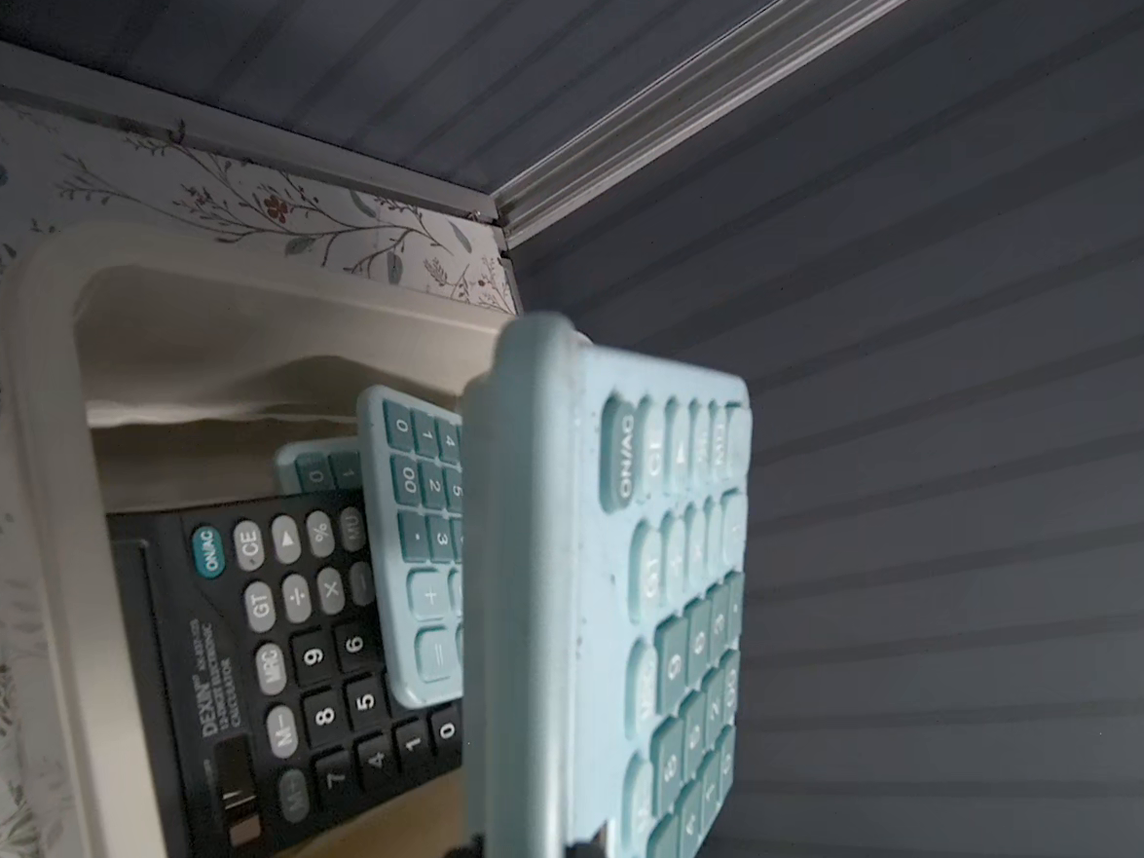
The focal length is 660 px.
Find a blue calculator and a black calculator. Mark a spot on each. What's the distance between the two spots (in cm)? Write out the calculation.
Blue calculator: pixel (408, 431), depth ≈ 26.0 cm
Black calculator: pixel (284, 744), depth ≈ 22.8 cm
Offset across the image ≈ 11.2 cm
Depth offset = 26.0 - 22.8 = 3.2 cm
Straight-line distance = √(offset across the image² + depth offset²) = √(11.2² + 3.2²) = 11.6 cm
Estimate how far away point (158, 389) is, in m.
0.262
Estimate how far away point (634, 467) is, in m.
0.102
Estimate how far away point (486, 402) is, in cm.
7.0
